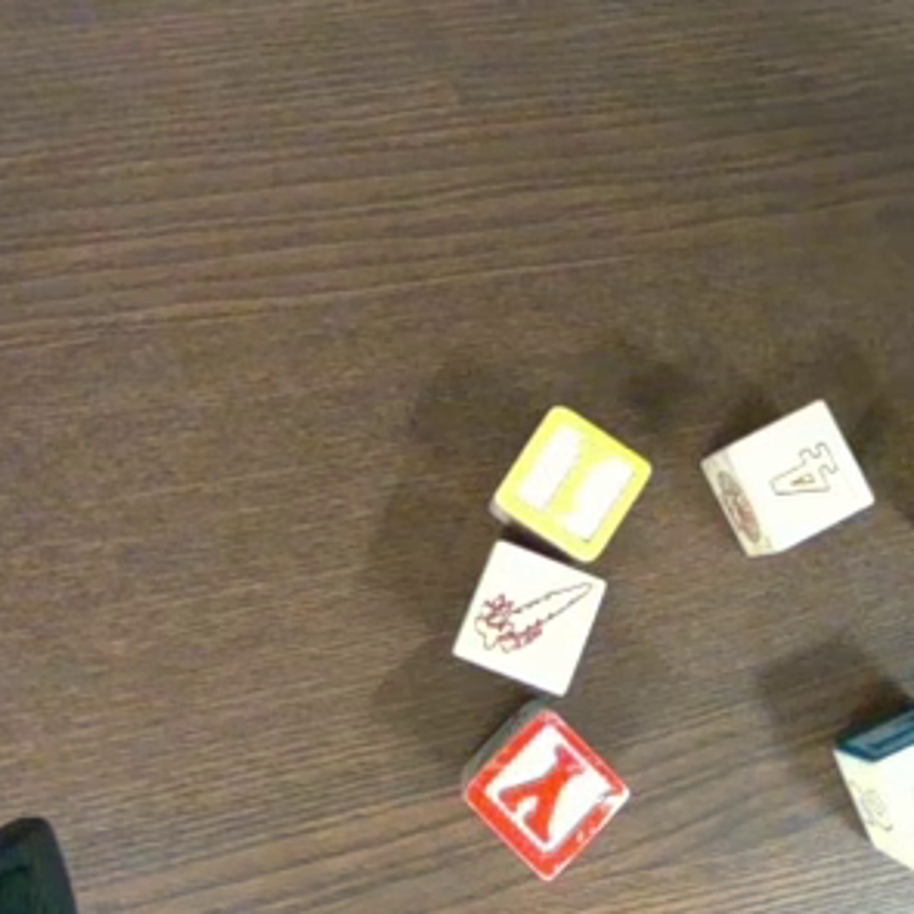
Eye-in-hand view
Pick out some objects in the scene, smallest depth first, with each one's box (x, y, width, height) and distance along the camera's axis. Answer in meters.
wooden toy block: [465, 700, 164, 180], 0.244 m
wooden toy block: [452, 542, 155, 152], 0.248 m
wooden toy block: [490, 406, 161, 155], 0.252 m
wooden toy block: [703, 400, 171, 155], 0.259 m

